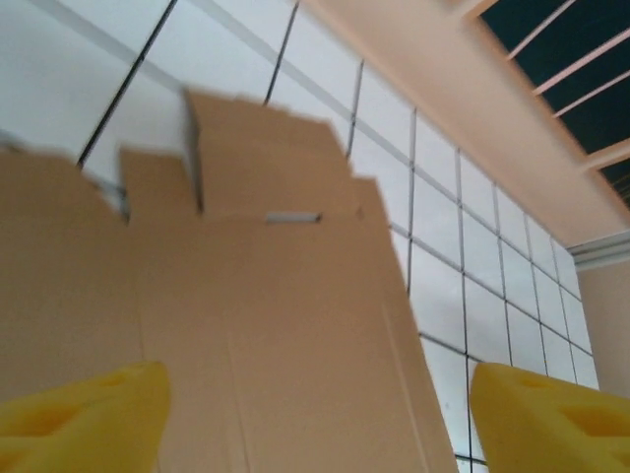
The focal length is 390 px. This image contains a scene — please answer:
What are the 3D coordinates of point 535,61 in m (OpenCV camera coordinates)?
(0.275, -0.219, 0.478)

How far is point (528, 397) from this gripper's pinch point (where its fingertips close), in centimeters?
4.5

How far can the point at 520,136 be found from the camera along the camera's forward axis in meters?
0.575

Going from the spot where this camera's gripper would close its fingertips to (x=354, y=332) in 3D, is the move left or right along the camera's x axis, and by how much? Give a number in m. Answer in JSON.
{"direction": "right", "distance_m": 0.033}

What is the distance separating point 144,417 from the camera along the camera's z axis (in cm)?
7.7

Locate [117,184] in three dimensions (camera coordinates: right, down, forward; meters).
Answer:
(-0.119, -0.033, 0.236)

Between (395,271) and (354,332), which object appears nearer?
(354,332)

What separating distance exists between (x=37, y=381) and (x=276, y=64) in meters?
0.311

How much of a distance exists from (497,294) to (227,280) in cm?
39.1

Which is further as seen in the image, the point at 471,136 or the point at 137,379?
the point at 471,136

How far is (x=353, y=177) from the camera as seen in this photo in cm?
38.8

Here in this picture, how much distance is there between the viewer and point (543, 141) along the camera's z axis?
0.580m

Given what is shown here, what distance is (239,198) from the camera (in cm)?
29.2

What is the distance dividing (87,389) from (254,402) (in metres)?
0.191

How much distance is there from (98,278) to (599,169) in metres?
0.715

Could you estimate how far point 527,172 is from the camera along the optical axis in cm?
63.6

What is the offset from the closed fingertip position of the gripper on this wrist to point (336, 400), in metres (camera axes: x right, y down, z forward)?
(0.016, 0.087, 0.198)

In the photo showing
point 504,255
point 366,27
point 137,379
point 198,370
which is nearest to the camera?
point 137,379

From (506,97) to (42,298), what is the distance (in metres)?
0.562

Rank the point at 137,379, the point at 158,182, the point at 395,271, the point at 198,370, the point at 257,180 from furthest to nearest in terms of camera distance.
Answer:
the point at 395,271 → the point at 257,180 → the point at 158,182 → the point at 198,370 → the point at 137,379

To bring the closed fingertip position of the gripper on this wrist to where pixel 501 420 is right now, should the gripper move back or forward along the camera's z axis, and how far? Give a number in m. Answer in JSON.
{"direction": "back", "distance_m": 0.017}

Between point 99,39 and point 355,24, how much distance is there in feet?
1.004

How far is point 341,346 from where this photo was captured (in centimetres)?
31.1

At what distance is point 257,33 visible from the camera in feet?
1.186

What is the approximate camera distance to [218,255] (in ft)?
0.871

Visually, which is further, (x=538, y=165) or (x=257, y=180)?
(x=538, y=165)

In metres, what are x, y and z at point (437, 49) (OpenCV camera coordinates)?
(0.154, -0.234, 0.479)
